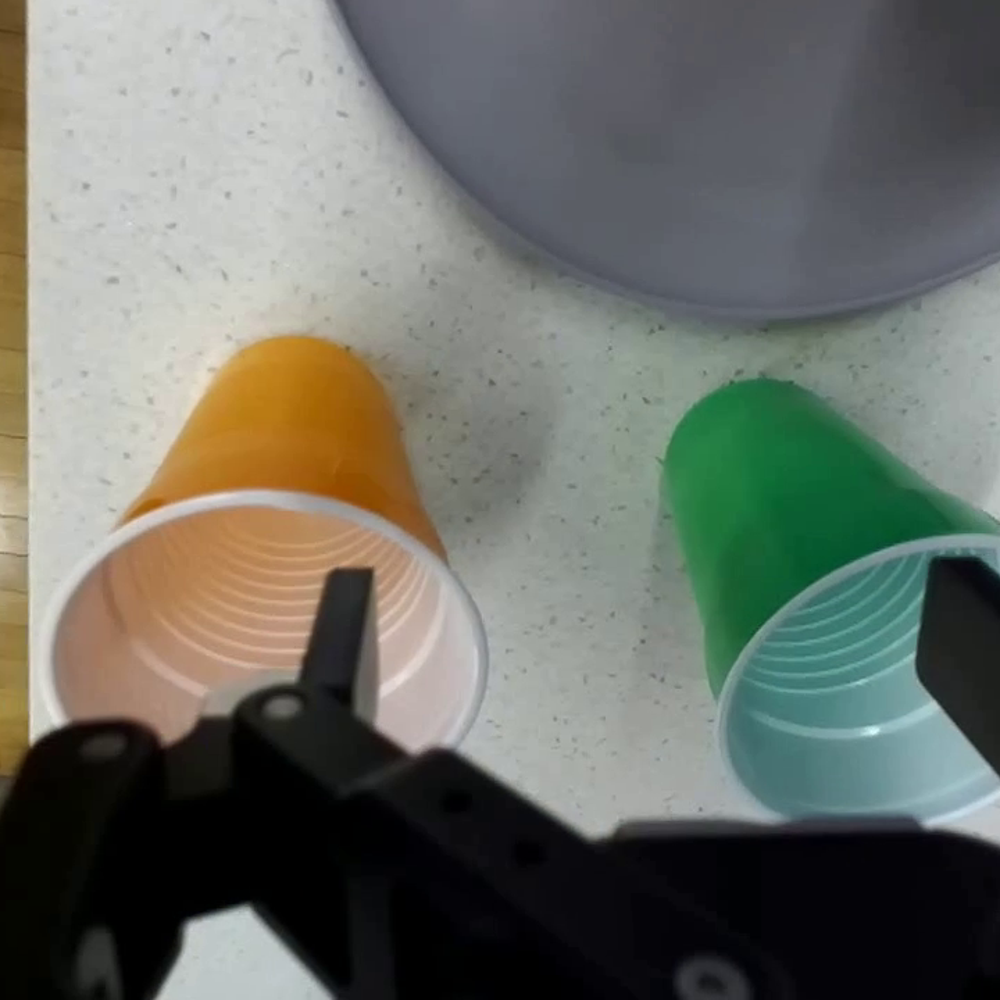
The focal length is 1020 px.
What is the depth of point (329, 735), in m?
0.111
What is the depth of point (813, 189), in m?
0.277
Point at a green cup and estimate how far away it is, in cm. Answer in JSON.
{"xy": [817, 525], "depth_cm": 23.2}
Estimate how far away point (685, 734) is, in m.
0.388
